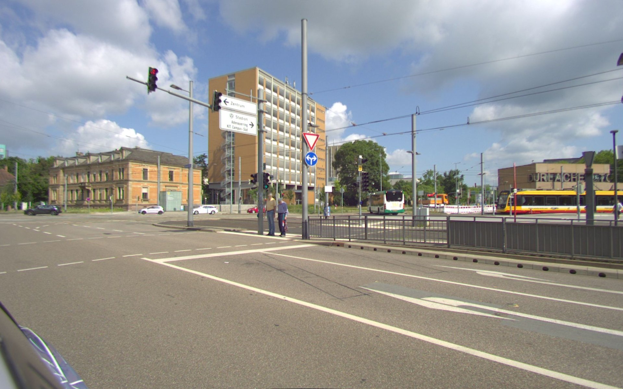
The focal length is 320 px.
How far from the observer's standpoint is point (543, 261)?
26.1 ft

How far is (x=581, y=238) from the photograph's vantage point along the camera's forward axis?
24.9ft

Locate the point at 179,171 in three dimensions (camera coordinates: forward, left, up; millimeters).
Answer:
(79670, 31197, 5118)

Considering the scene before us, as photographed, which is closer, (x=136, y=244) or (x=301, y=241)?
(x=136, y=244)

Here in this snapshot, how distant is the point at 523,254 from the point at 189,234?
45.3ft

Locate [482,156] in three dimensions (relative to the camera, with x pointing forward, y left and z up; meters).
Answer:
(37.76, -20.45, 4.17)

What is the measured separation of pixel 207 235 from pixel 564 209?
49.5 meters

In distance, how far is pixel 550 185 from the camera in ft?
169

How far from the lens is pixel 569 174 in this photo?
2051 inches

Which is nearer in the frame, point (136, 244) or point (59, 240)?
point (136, 244)

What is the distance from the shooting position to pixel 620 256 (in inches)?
281

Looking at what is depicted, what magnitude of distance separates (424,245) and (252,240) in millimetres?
6722

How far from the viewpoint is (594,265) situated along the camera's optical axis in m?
7.29

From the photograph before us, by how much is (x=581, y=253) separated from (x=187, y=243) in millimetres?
11561

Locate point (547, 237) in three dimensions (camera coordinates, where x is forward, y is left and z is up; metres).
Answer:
(8.02, -5.98, -1.06)

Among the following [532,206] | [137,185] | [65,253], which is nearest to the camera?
[65,253]

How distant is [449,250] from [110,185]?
266ft

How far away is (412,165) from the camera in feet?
70.6

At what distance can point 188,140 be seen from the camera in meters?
20.6

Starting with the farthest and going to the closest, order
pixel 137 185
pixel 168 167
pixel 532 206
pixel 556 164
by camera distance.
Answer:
pixel 168 167, pixel 137 185, pixel 556 164, pixel 532 206

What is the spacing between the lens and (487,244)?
8938 millimetres

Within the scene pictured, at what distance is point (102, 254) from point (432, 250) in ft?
31.1

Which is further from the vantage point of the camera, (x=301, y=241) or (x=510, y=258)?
(x=301, y=241)
